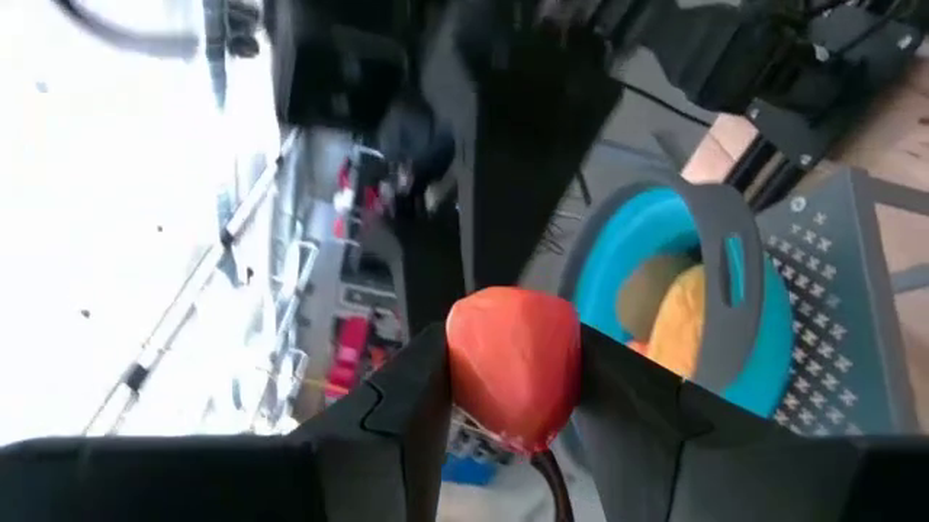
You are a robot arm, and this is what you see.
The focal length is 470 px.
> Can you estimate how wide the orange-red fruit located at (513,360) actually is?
~2.4 cm
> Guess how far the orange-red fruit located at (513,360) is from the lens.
~8.3 cm
